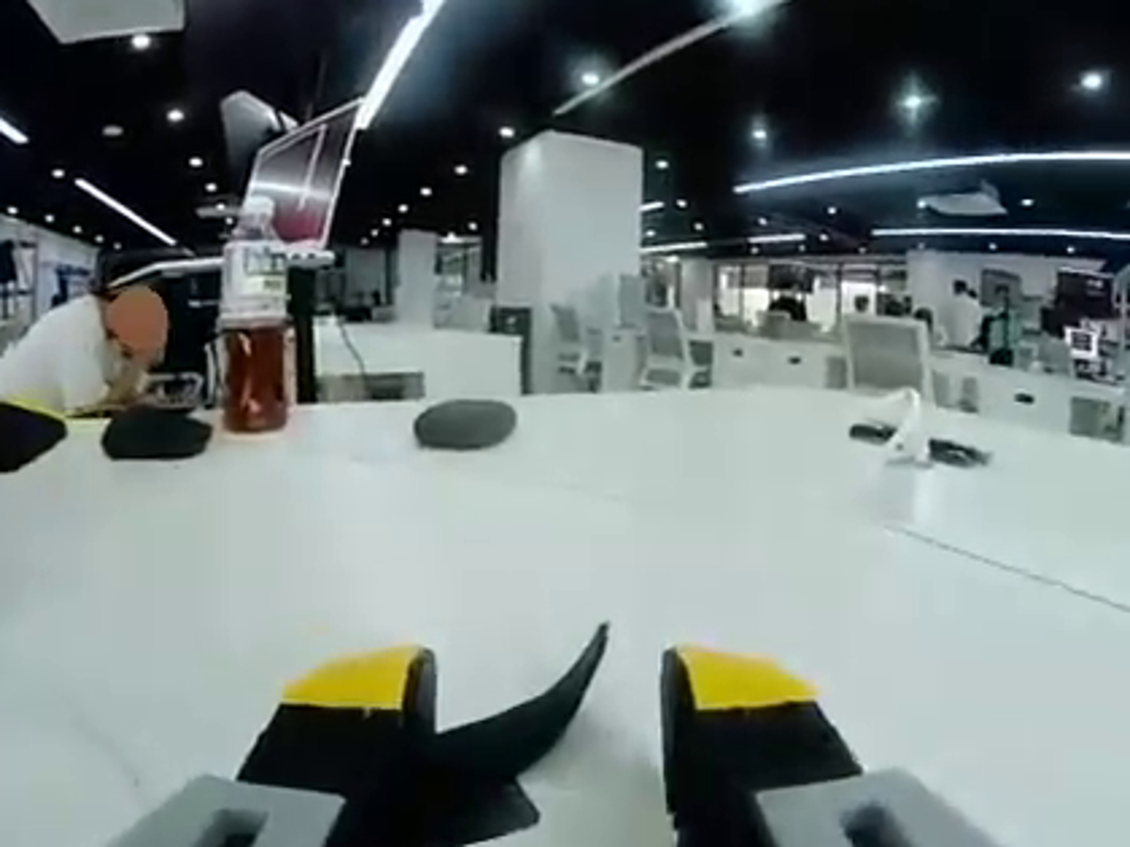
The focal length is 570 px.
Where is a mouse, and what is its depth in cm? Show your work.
Location: (462, 422)
Edge pixels: (413, 424), (513, 424)
Apparent size = 513 - 413 = 100 px
Physical size: about 8.3 cm
Distance = focal length * physical size / apparent size = 570 * 8.3 / 100 = 47.3 cm
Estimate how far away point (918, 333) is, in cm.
194.3
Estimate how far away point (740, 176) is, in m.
5.134
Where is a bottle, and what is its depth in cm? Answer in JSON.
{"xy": [254, 260], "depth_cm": 43.8}
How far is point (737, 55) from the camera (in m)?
3.238
